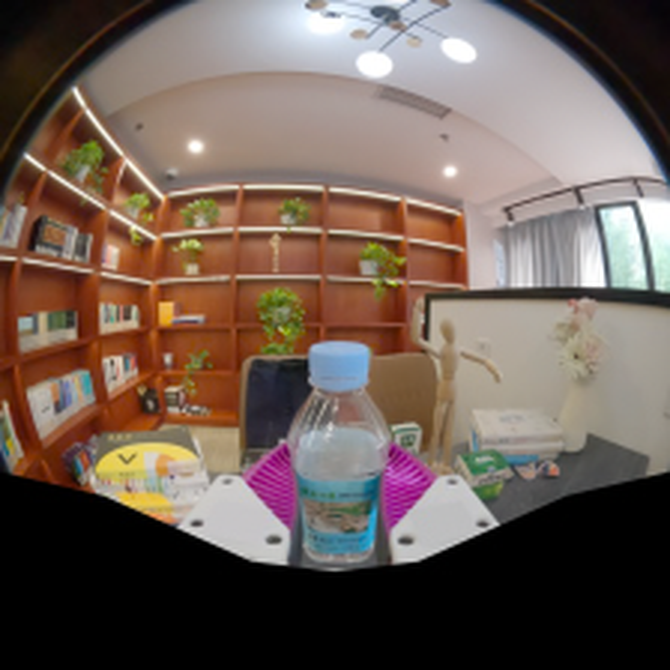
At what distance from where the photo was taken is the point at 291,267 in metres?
2.305

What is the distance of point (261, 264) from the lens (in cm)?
224.2

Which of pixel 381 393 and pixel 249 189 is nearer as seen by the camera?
pixel 381 393

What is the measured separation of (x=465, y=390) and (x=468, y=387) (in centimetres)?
2.6

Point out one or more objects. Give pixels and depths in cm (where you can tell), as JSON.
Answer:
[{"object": "bright window", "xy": [635, 240]}, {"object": "reddish-brown wooden bookcase", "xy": [285, 255], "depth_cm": 228.1}, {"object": "light blue screw cap", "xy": [339, 369]}]

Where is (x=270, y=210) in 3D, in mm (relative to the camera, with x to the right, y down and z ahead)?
(-616, -1145, 2198)

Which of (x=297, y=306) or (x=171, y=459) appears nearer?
(x=171, y=459)

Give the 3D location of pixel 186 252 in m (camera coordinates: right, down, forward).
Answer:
(-1.380, -0.745, 2.041)

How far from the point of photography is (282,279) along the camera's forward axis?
2281 millimetres

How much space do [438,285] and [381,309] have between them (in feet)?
2.264

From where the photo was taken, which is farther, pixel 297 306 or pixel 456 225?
pixel 456 225

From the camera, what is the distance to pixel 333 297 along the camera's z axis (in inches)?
96.16

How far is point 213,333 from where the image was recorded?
7.324ft

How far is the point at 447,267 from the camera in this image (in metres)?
2.668

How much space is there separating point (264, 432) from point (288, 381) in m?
0.218

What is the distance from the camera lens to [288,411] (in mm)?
946

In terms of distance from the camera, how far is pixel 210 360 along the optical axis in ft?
7.372

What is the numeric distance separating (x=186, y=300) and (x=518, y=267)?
3.554 m
